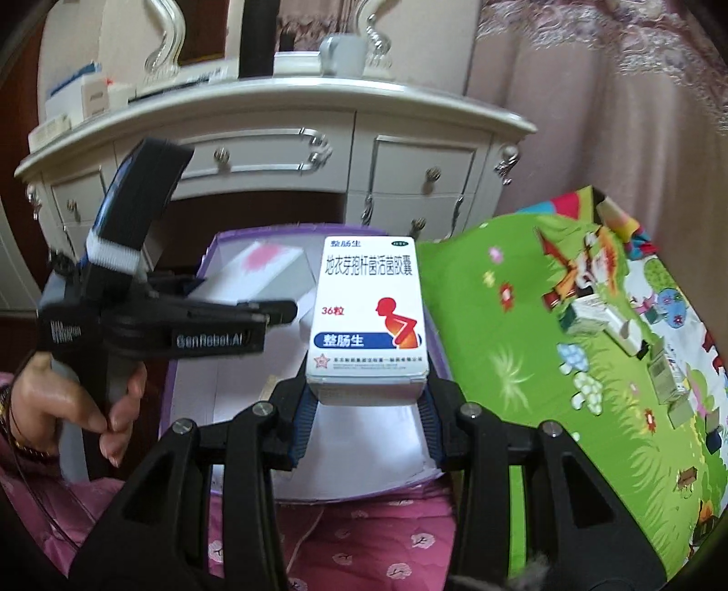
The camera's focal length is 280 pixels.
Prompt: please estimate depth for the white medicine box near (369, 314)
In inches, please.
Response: That's 4.0 inches.

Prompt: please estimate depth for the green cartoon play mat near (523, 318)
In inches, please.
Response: That's 11.1 inches.

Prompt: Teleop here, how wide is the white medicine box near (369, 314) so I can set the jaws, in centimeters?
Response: About 4.0 centimeters.

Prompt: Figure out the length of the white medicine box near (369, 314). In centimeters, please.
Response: Roughly 7.2 centimeters at its longest.

